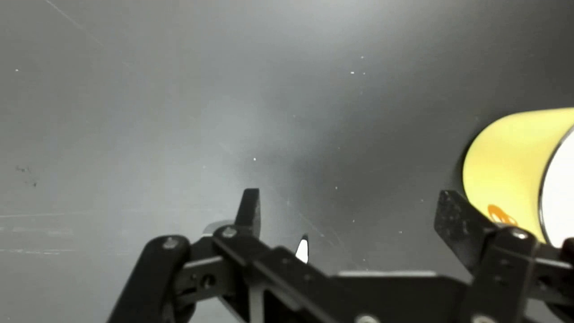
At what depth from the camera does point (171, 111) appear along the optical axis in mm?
242

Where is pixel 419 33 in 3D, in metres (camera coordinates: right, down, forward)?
(0.094, -0.094, 0.237)

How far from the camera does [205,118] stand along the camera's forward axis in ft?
0.798

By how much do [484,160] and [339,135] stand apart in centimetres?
9.9

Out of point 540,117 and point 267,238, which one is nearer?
point 540,117

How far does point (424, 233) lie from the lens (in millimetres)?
256

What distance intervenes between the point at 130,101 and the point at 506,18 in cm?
27.9

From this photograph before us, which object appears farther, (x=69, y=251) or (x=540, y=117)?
(x=69, y=251)

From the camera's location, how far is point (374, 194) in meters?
0.251

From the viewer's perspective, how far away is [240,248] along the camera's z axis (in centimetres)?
10.6

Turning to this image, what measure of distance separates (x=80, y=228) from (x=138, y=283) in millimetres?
203

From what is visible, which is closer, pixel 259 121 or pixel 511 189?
pixel 511 189

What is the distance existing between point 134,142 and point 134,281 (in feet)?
0.581

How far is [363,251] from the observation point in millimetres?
257

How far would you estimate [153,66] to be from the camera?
0.782 ft

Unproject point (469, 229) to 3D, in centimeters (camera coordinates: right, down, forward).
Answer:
(7.2, 2.6, 13.1)

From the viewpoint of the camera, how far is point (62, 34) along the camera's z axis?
0.235 m

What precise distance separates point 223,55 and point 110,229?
15.8 cm

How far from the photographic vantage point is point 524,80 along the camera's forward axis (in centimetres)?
24.2

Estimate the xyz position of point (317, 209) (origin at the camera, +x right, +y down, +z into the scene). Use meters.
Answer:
(0.022, 0.035, 0.253)

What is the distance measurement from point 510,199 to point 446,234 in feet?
0.252
